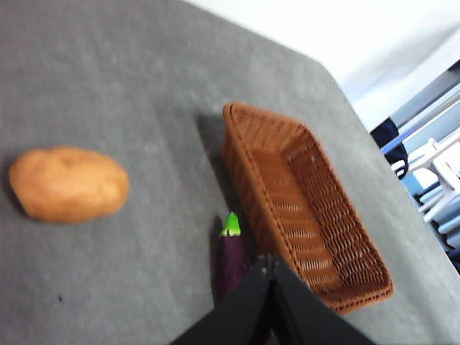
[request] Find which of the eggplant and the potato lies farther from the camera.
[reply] The eggplant.
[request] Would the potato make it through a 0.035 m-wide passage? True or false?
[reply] False.
